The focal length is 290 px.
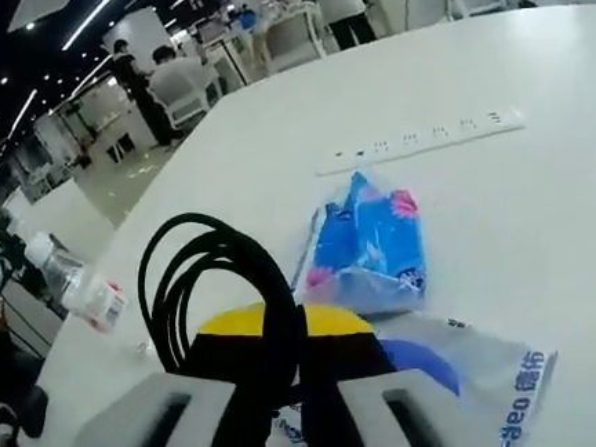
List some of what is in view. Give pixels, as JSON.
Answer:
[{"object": "cable", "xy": [199, 293]}, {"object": "bench", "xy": [555, 159]}]

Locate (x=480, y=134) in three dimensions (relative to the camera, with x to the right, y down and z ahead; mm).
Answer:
(231, -102, 301)

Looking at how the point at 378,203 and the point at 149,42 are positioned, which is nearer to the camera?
the point at 378,203

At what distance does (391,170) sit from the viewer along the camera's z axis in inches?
13.15

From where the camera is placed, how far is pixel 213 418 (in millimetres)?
54

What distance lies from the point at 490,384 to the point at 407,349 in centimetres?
6.8

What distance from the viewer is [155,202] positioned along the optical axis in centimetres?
56.4

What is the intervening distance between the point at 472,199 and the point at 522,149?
100 mm

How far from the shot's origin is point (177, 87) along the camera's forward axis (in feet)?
7.419

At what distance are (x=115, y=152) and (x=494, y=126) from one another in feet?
18.111

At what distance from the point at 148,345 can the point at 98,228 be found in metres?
1.843

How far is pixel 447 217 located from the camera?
0.255 m

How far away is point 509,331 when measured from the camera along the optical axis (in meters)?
0.158

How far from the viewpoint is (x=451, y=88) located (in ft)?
1.283

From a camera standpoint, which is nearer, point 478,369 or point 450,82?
point 478,369

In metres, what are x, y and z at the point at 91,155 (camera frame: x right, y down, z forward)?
(-4.181, -1.235, 4.714)

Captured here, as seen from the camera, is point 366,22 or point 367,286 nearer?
point 367,286

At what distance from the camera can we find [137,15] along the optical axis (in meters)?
4.179
